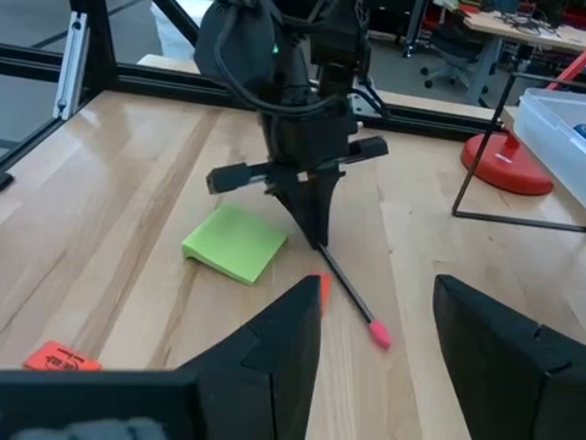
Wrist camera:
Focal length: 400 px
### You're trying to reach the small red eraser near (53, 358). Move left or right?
It's left for the small red eraser near (53, 358).

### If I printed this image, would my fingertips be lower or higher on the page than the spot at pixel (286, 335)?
In the image, the fingertips appear higher than the spot at pixel (286, 335).

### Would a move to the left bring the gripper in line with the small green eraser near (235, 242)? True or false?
true

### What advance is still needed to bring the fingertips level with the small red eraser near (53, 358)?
That'd be 0.125 metres.

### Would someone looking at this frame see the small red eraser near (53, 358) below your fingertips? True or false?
True.

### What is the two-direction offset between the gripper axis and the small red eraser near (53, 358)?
In the gripper's own frame, pointing the fingers straight at the small red eraser near (53, 358) calls for a shift of 0.209 metres to the left and 0.129 metres down.

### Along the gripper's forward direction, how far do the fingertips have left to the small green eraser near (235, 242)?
I'd say 0.251 metres.

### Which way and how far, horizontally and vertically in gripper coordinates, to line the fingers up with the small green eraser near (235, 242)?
You'd move 0.109 metres to the left and 0.096 metres down.

